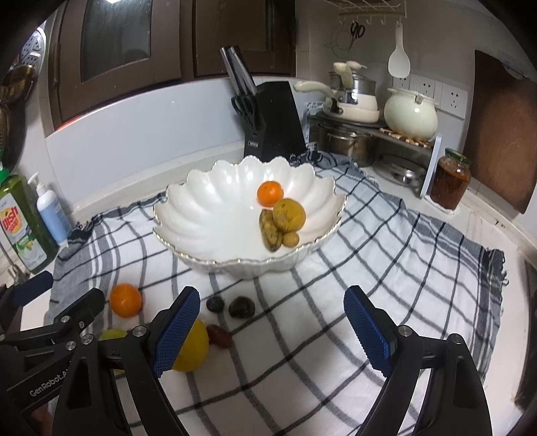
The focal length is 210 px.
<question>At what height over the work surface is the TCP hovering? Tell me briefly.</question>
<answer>The tool tip's height over the work surface is 4.1 in.</answer>
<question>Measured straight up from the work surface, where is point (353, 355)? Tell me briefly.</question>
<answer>Relative to the work surface, the height of point (353, 355) is 0.0 in.</answer>
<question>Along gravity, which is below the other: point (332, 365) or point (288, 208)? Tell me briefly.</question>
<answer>Of point (332, 365) and point (288, 208), point (332, 365) is lower.</answer>
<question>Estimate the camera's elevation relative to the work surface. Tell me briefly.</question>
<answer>The camera is 8.5 in above the work surface.</answer>
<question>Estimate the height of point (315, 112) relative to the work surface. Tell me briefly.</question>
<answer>Measured up from the work surface, point (315, 112) is at 5.3 in.</answer>
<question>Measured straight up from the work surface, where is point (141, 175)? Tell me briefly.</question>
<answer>Point (141, 175) is 2.0 in above the work surface.</answer>
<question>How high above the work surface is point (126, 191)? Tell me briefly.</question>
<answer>Relative to the work surface, the height of point (126, 191) is 1.1 in.</answer>
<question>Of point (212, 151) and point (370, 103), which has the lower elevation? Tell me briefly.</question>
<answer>The one that's lower is point (212, 151).</answer>
